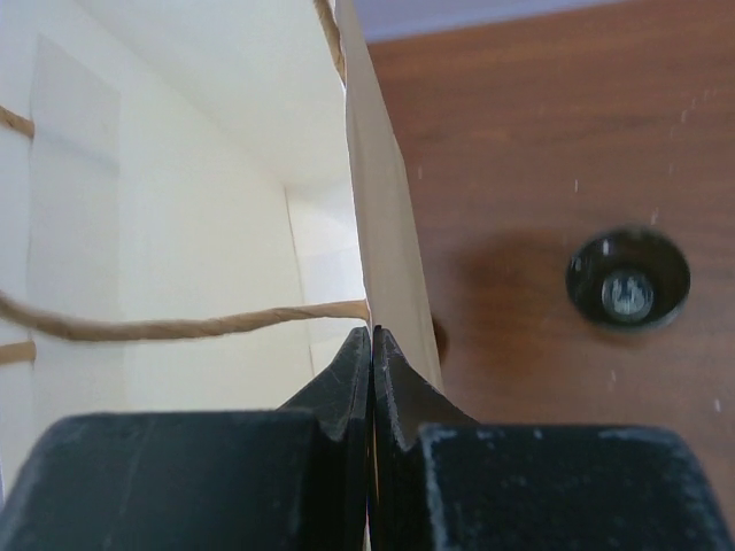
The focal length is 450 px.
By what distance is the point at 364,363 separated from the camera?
11.0 cm

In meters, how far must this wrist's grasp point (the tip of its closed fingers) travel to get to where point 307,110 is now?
0.233

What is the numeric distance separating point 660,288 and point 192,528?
0.481m

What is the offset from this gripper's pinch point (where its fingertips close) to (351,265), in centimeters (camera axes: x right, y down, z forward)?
(-2.0, -3.3, 25.2)

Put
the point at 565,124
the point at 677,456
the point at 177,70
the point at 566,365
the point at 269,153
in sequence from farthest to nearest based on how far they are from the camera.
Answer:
the point at 565,124, the point at 566,365, the point at 269,153, the point at 177,70, the point at 677,456

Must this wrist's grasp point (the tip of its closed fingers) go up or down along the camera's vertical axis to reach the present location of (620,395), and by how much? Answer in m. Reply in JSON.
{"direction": "down", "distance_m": 0.090}

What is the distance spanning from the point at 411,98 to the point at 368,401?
1.947ft

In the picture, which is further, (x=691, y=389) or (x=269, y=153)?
(x=691, y=389)

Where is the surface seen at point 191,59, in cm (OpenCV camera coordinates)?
(-11.7, -14.1, 28.3)

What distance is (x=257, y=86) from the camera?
0.998 ft

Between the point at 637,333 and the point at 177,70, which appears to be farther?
the point at 637,333

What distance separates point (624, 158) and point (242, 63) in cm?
38.6

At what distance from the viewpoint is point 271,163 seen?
0.378 m

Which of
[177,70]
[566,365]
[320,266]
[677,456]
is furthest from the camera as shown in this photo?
[566,365]

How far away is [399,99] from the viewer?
0.623 meters

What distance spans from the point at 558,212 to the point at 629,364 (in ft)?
0.561

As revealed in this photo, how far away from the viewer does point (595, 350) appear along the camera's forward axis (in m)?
0.447

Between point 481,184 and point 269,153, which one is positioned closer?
point 269,153

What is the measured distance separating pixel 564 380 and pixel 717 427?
0.129 metres

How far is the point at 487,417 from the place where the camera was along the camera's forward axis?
1.603 feet

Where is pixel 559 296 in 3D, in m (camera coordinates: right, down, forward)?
(0.192, 0.015, 0.473)

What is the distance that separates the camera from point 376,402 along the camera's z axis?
8.9 cm

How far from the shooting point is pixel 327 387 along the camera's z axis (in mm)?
94

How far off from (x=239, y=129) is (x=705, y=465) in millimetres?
480

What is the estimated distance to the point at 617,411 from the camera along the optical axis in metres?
0.428

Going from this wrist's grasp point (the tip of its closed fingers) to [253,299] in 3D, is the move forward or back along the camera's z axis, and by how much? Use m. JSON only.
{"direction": "forward", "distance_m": 0.189}

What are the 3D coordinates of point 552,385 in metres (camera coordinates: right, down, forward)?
(0.181, 0.105, 0.461)
